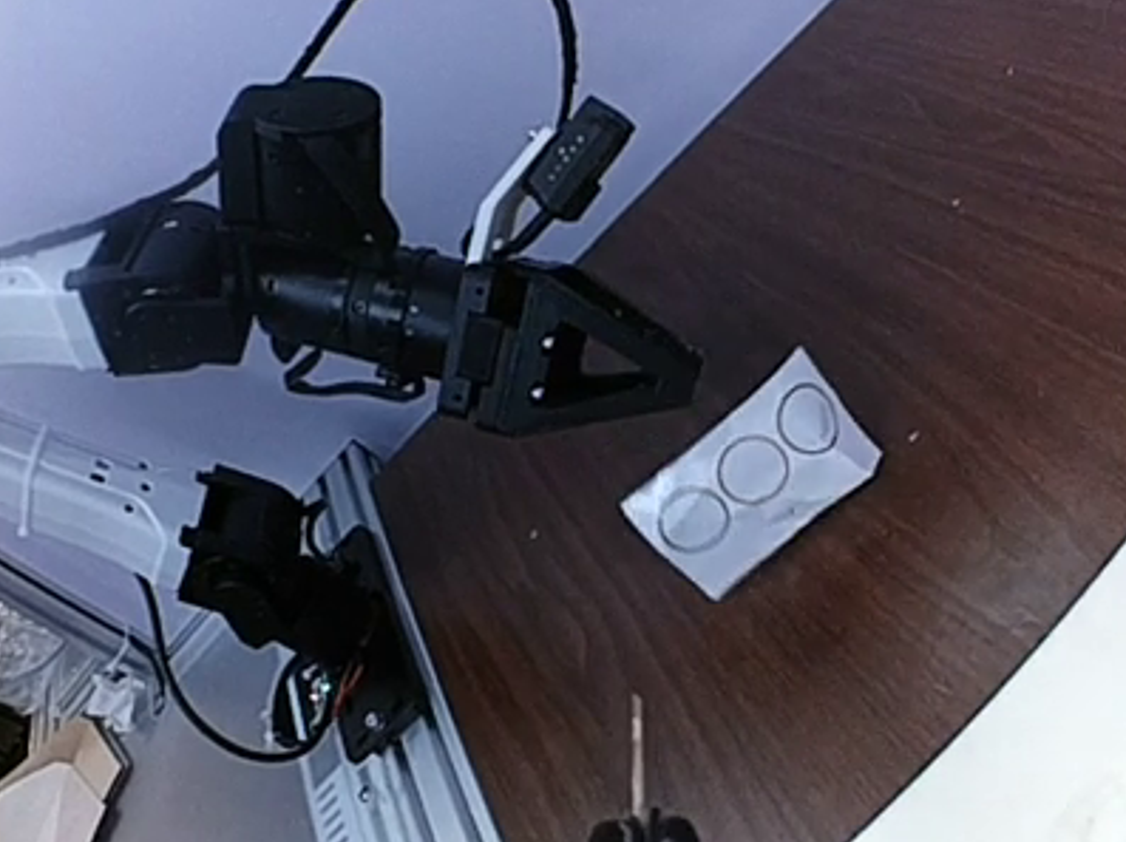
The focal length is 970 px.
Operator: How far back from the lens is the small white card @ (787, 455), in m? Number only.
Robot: 0.435
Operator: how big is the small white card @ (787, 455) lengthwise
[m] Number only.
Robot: 0.106
